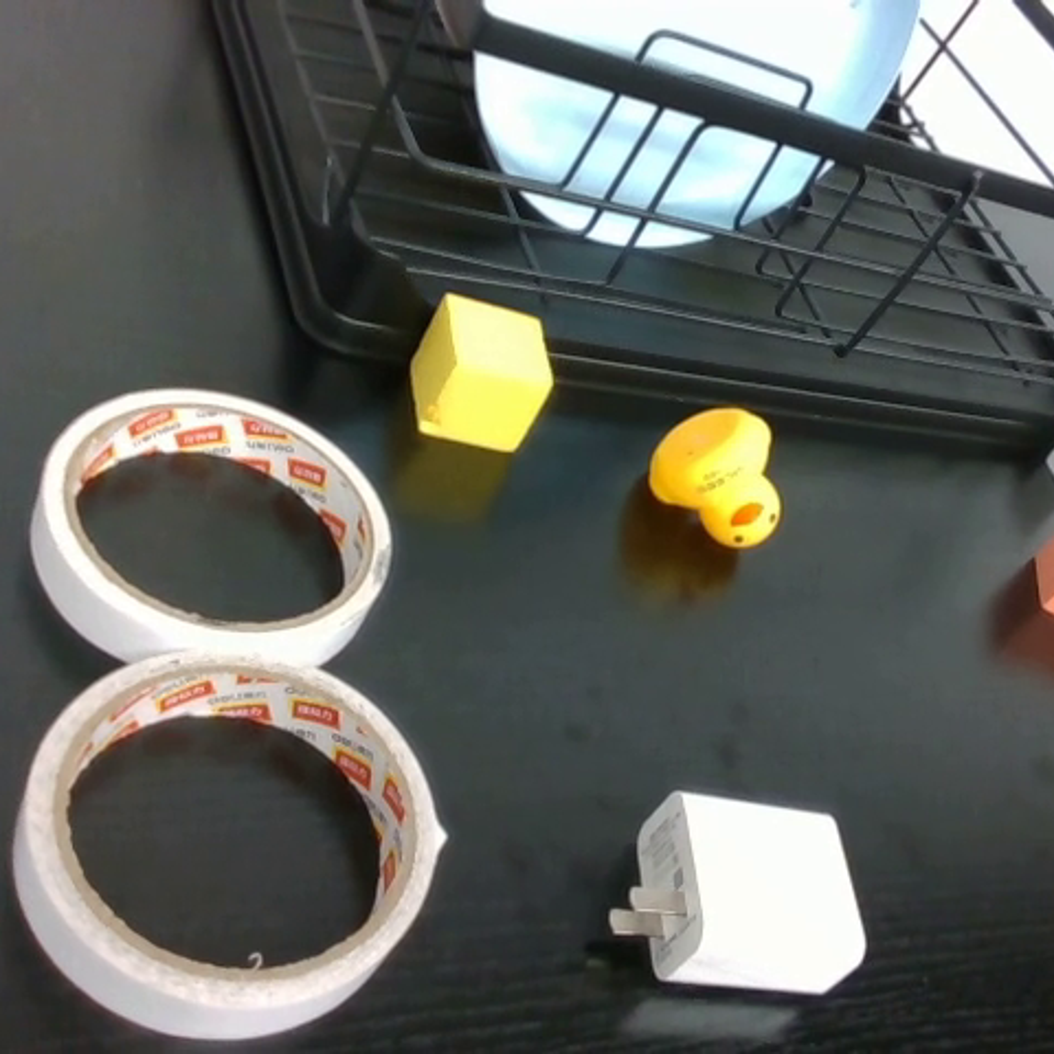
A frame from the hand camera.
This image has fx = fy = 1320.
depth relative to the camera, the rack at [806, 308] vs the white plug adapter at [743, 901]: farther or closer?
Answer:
farther
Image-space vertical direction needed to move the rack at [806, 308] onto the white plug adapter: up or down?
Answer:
down
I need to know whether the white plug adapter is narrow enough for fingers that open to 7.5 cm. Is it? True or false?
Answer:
true
